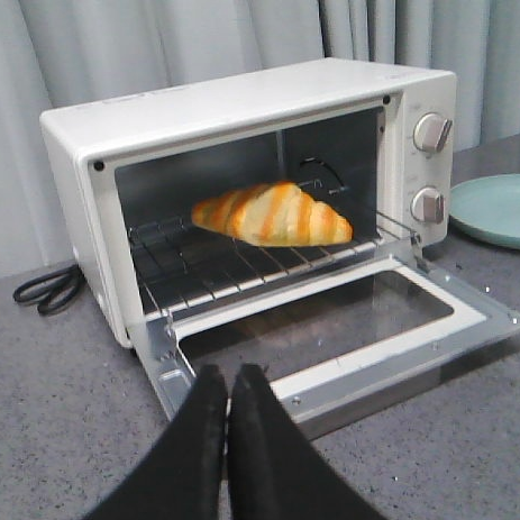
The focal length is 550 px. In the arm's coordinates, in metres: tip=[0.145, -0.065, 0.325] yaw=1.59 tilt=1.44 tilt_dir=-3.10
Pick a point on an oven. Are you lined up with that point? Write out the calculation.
Oven: at (352, 326)
Going straight down, the gripper lands: below the picture
Gap right in the picture ≈ 0.091 m
Gap up in the picture ≈ 0.323 m
Picture right, in the arm's axes = (cos(yaw), sin(yaw)) = (cos(1.59), sin(1.59)) = (-0.019, 1.000)
Picture up, in the arm's axes = (-sin(yaw), cos(yaw)) = (-1.000, -0.019)
Move = gap right × picture right + gap up × picture up = 0.091 × (-0.019, 1.000) + 0.323 × (-1.000, -0.019) = (-0.325, 0.085) m
Goal = tip + move = (0.145, -0.065) + (-0.325, 0.085) = (-0.180, 0.020) m
Distance to move = √((-0.325)² + 0.085²) = 0.336 m
Lined up (within 0.02 m)? 0.336 ≥ 0.02, so no
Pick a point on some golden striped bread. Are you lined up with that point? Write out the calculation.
Golden striped bread: at (266, 213)
Going straight down, the gripper lands: below the picture
Gap right in the picture ≈ 0.023 m
Gap up in the picture ≈ 0.352 m
Picture right, in the arm's axes = (cos(yaw), sin(yaw)) = (cos(1.59), sin(1.59)) = (-0.019, 1.000)
Picture up, in the arm's axes = (-sin(yaw), cos(yaw)) = (-1.000, -0.019)
Move = gap right × picture right + gap up × picture up = 0.023 × (-0.019, 1.000) + 0.352 × (-1.000, -0.019) = (-0.352, 0.016) m
Goal = tip + move = (0.145, -0.065) + (-0.352, 0.016) = (-0.207, -0.049) m
Distance to move = √((-0.352)² + 0.016²) = 0.352 m
Lined up (within 0.02 m)? 0.352 ≥ 0.02, so no
